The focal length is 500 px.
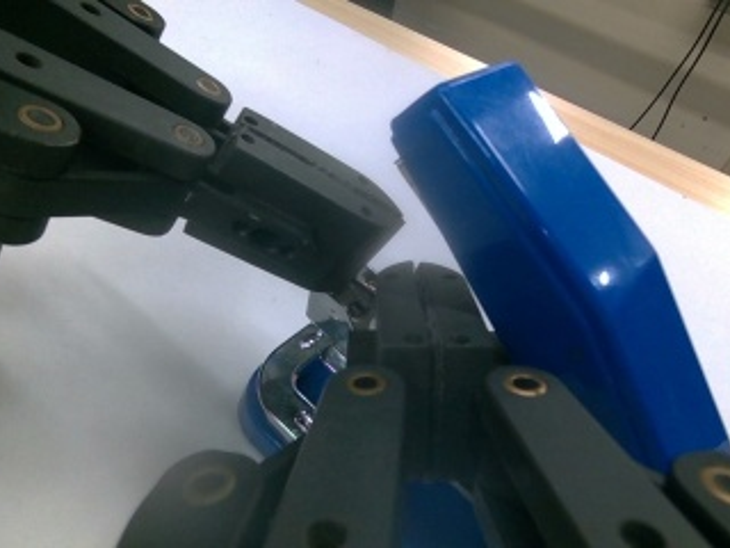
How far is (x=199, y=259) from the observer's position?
0.173m

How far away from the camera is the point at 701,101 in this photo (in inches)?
44.02

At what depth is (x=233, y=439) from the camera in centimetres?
13.0

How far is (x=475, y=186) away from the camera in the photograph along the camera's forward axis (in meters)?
0.067

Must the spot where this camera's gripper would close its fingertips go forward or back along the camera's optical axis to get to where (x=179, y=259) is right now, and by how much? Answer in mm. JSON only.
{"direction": "forward", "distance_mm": 60}

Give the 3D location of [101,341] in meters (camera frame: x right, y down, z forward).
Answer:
(-0.077, 0.020, 0.146)

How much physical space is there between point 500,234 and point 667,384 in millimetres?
32

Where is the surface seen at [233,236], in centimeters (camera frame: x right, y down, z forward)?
(-2.6, -0.7, 9.9)

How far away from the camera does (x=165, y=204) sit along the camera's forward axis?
0.092m

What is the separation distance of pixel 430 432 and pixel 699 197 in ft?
0.994

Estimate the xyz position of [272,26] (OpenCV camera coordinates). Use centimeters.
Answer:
(-6.1, -16.5, 32.9)

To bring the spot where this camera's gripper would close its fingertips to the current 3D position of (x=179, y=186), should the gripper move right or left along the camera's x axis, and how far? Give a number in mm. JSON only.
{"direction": "left", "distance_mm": 44}

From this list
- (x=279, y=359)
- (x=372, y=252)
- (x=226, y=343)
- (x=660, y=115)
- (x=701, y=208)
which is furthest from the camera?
(x=660, y=115)

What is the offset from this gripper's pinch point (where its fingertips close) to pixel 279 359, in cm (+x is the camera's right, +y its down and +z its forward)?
(-3.3, 1.6, 1.7)

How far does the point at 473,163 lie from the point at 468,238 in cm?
1.1

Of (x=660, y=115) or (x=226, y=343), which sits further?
(x=660, y=115)

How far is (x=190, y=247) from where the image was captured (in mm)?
176

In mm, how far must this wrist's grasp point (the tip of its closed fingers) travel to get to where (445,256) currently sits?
84

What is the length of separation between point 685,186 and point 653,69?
1.047m

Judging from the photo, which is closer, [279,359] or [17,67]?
[17,67]

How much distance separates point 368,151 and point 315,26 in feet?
0.506

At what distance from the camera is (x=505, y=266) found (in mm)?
68

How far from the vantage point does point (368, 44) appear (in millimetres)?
328

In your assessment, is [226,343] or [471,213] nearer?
[471,213]

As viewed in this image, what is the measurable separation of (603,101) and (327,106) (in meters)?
1.201

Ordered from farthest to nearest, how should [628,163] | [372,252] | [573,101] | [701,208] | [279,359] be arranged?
[573,101] > [628,163] > [701,208] > [279,359] > [372,252]

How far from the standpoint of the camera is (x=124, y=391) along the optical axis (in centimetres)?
13.6
